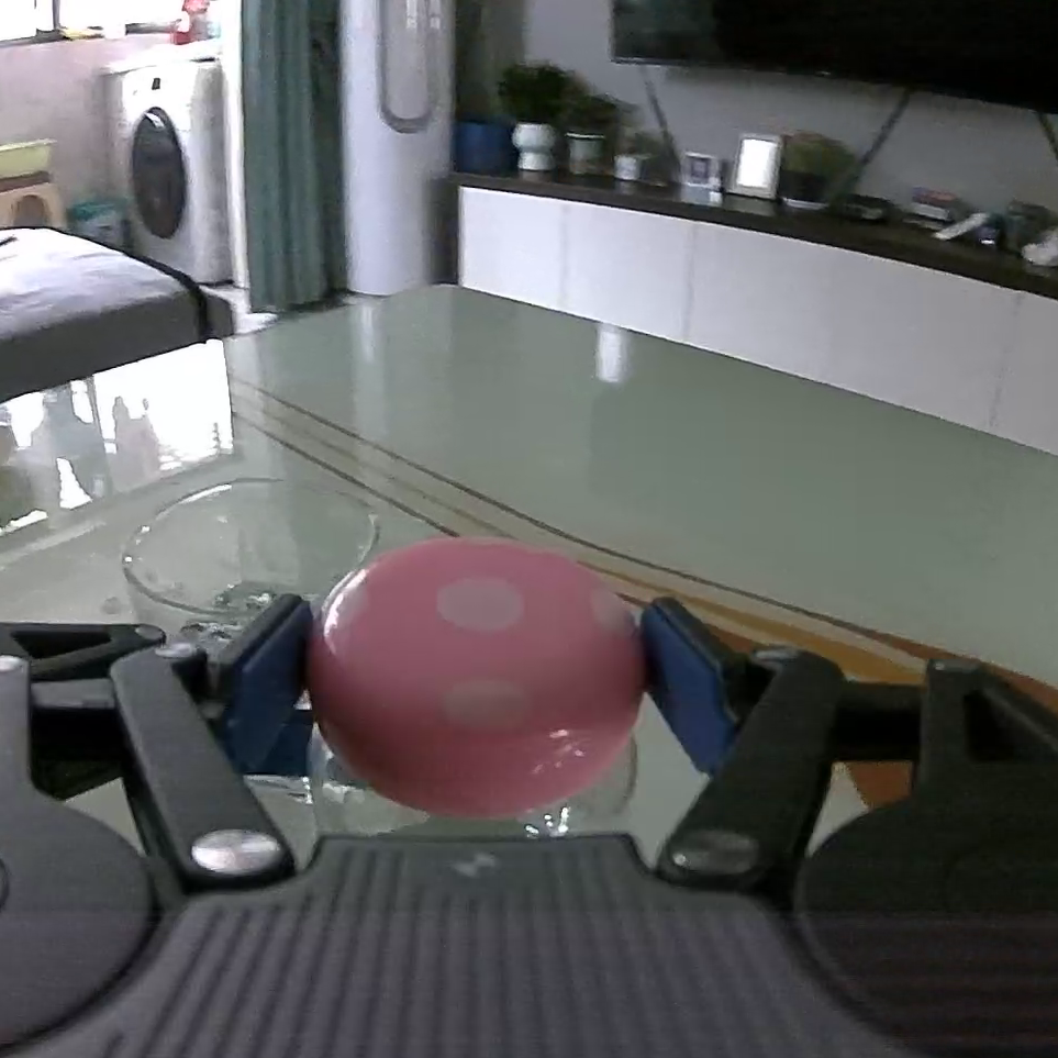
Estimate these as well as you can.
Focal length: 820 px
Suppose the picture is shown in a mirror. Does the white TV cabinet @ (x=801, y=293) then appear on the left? yes
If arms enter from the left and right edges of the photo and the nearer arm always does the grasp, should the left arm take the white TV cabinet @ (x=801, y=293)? no
